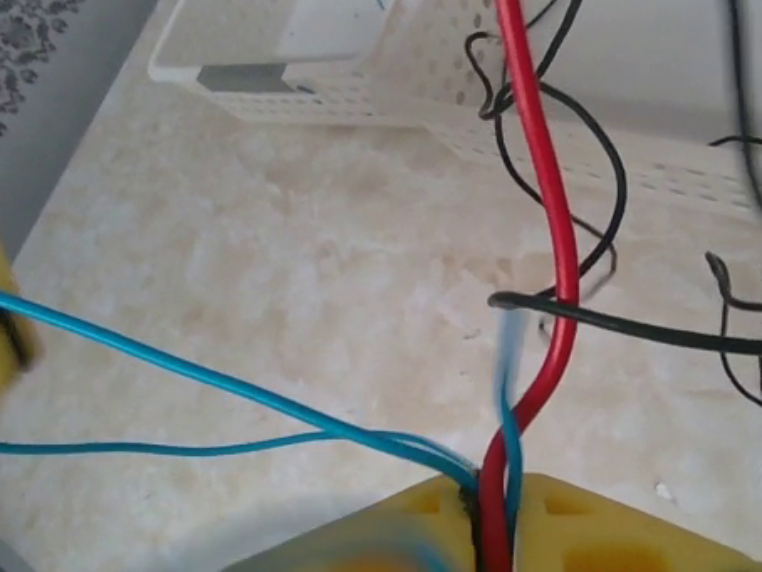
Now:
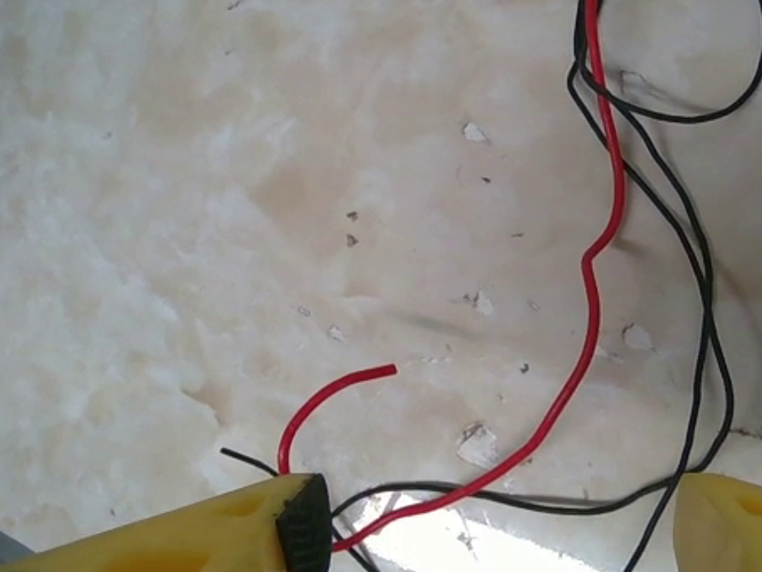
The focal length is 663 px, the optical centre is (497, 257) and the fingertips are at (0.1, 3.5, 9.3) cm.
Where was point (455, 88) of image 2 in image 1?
[650, 451]
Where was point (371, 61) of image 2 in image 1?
[582, 413]
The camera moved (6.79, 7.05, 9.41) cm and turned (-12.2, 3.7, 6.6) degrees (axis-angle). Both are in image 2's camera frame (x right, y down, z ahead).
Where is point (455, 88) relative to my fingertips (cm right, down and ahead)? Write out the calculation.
Same point in image 1: (650, 451)
Lens distortion: small
With the camera's turn undone = (650, 451) rotated by (12.2, -3.7, -6.6) degrees = (613, 288)
Shift in y = 288 - 88 = 200 px
Pixels from centre = 288 - 257 = 31 px
Depth = (focal length × move down - pixels from centre × move ahead) / shift = (663 × 7.05 - 31 × 9.41) / 200 = (4674.15 - 291.71) / 200 = 4382.44 / 200 = 21.9 cm
Right of the camera = (x - centre x) × depth / focal length = (455 - 497) × 21.9 / 663 = -1.4 cm
Down from the camera = (y - centre y) × depth / focal length = (88 - 257) × 21.9 / 663 = -5.6 cm
Offset = (right, down, depth) - fingertips = (-1.4, -5.6, 21.9) - (0.1, 3.5, 9.3) = (-1.5, -9.1, 12.6) cm
Between the fingers? no
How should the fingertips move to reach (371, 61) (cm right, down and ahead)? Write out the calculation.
Same point in image 1: (582, 413)
Lens distortion: small
With the camera's turn undone = (582, 413) rotated by (12.2, -3.7, -6.6) degrees = (546, 261)
Shift in y = 261 - 61 = 200 px
Pixels from centre = 261 - 257 = 4 px
Depth = (focal length × move down - pixels from centre × move ahead) / shift = (663 × 7.05 - 4 × 9.41) / 200 = (4674.15 - 37.64) / 200 = 4636.51 / 200 = 23.2 cm
Right of the camera = (x - centre x) × depth / focal length = (371 - 497) × 23.2 / 663 = -4.4 cm
Down from the camera = (y - centre y) × depth / focal length = (61 - 257) × 23.2 / 663 = -6.9 cm
Offset = (right, down, depth) - fingertips = (-4.4, -6.9, 23.2) - (0.1, 3.5, 9.3) = (-4.5, -10.4, 13.9) cm
Between the fingers? no
